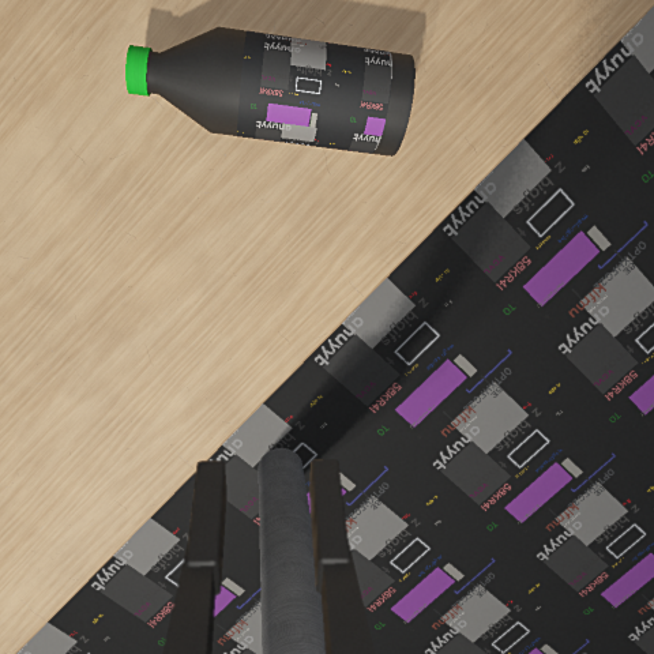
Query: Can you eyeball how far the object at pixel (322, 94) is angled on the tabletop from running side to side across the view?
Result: 8 deg
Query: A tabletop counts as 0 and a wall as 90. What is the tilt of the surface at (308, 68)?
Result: 21 deg
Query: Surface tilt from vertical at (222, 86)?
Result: 80 deg
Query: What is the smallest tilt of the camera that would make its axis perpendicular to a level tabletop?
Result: 18 deg
